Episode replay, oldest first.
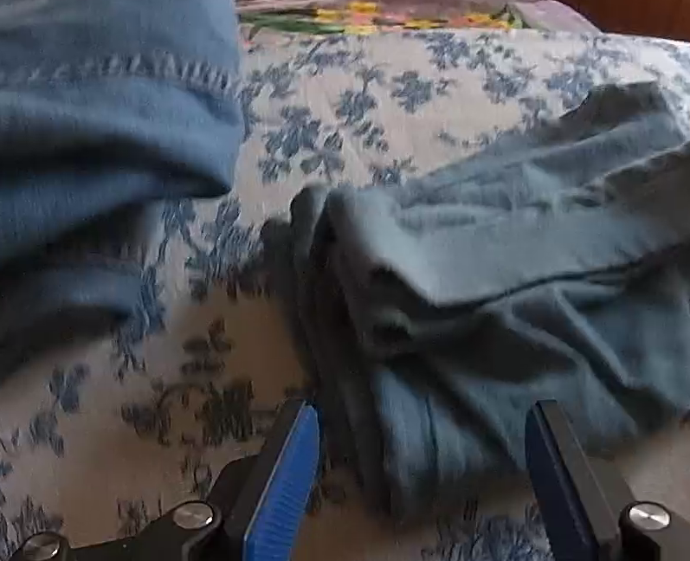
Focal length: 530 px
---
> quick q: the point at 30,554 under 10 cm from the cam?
yep
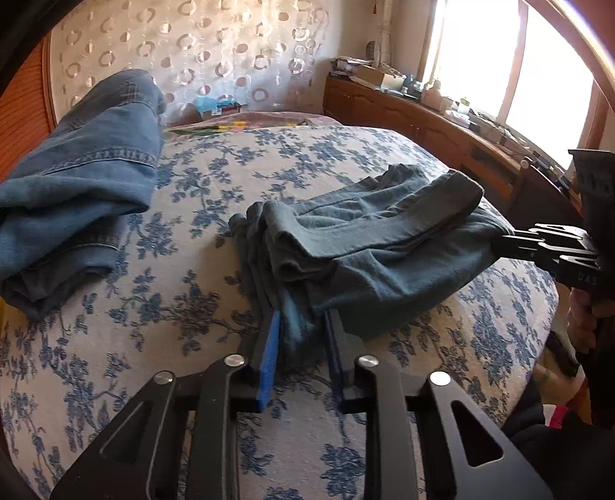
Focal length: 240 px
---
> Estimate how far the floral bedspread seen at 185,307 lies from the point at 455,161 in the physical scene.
151.8 cm
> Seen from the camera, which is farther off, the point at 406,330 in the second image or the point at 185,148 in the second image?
the point at 185,148 in the second image
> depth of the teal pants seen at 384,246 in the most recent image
13.5 cm
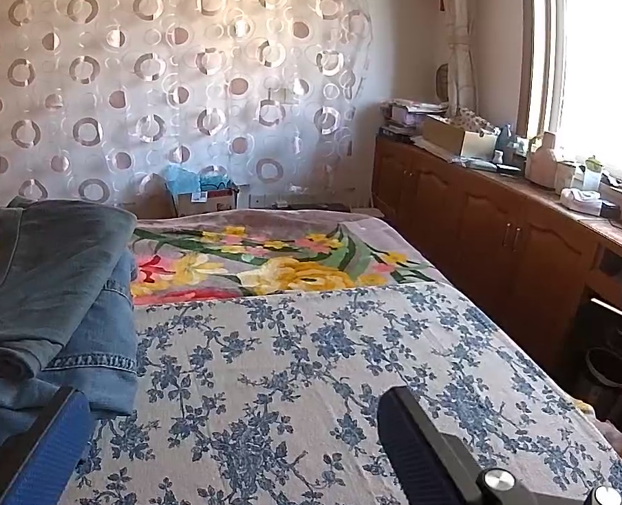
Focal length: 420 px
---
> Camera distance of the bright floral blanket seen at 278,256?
133.8 cm
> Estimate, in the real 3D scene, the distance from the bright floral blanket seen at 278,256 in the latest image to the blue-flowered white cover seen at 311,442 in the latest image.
101.8 cm
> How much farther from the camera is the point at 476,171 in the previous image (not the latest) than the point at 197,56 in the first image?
84.2 cm
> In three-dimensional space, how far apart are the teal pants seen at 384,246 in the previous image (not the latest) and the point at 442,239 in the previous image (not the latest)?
4.6 cm
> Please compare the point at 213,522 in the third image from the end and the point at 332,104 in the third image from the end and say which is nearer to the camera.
the point at 213,522 in the third image from the end
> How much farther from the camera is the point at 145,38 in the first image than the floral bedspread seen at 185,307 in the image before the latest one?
2.2 cm
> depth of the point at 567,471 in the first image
8.2 cm
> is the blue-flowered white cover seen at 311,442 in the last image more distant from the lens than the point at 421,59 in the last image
nope
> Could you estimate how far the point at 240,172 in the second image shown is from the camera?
24.2 cm
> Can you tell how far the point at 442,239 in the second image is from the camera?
14.0 cm
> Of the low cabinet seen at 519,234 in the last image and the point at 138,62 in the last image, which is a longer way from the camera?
the point at 138,62 in the last image
